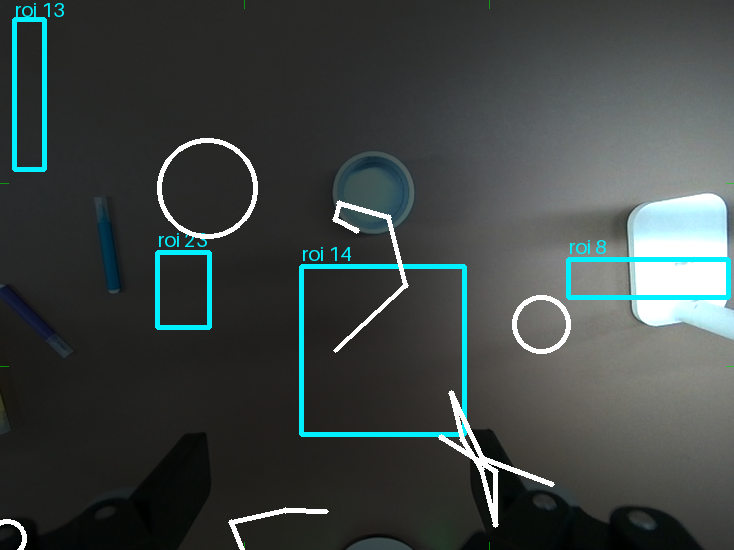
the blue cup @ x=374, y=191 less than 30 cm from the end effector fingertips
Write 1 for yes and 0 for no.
0

